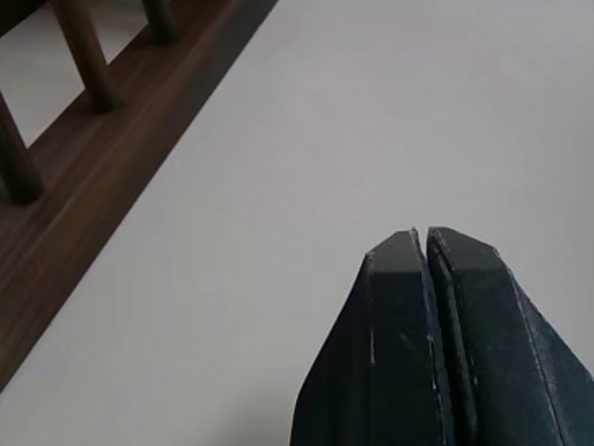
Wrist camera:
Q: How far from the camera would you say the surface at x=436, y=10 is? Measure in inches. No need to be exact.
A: The distance from the camera to the surface at x=436, y=10 is 10 inches.
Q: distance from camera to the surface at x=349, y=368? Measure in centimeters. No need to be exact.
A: From where the picture was taken, the surface at x=349, y=368 is about 7 centimeters away.
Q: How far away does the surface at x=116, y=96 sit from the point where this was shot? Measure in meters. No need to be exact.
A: The surface at x=116, y=96 appears at a camera distance of 0.19 meters.
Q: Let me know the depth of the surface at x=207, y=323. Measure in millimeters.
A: The z-distance from the camera to the surface at x=207, y=323 is 154 millimeters.
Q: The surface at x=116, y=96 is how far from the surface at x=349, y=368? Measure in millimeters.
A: From the surface at x=349, y=368 to the surface at x=116, y=96 it is 146 millimeters.
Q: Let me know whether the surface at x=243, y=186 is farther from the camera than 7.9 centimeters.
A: Yes
